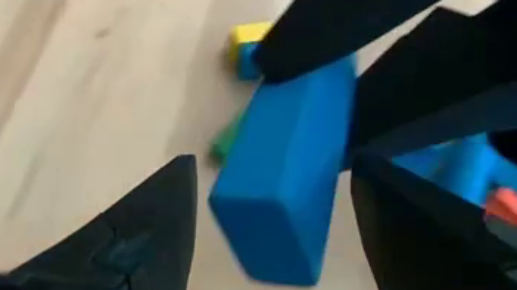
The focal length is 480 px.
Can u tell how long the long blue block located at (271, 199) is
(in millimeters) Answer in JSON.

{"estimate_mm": 41}

